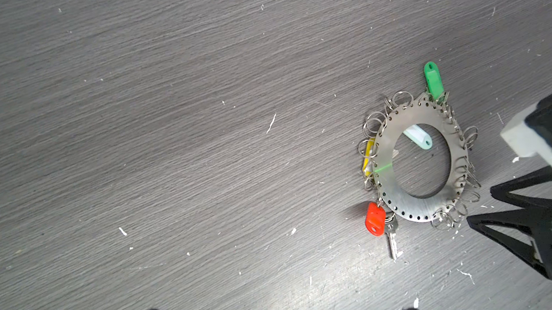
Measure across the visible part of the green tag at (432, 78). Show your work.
Physical size ≈ 4.6 cm
Opposite edges: (428, 62), (438, 98)
Size in the image = √((438 - 428)² + (98 - 62)²) = 37 px
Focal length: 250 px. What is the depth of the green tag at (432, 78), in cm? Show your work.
Depth = focal length · physical size / size in the image = 250 · 4.6 / 37 = 31.1 cm
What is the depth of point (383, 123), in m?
0.293
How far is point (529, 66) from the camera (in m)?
0.344
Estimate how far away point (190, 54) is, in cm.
26.5
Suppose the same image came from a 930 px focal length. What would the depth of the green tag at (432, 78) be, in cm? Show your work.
Depth = focal length · physical size / size in the image = 930 · 4.6 / 37 = 115.6 cm
